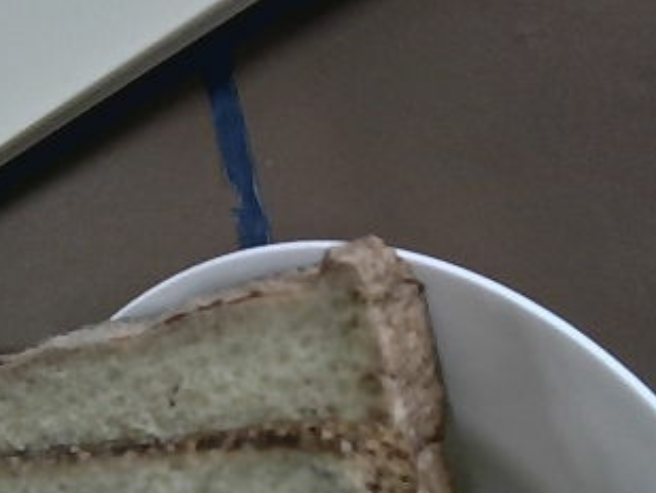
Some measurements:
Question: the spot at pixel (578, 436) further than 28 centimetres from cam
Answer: No

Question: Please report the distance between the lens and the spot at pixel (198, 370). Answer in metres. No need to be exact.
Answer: 0.19 metres

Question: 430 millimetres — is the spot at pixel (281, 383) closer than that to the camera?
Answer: Yes

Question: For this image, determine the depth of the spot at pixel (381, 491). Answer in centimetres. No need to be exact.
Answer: 16 centimetres

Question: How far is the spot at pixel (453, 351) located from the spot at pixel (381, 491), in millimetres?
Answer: 34 millimetres

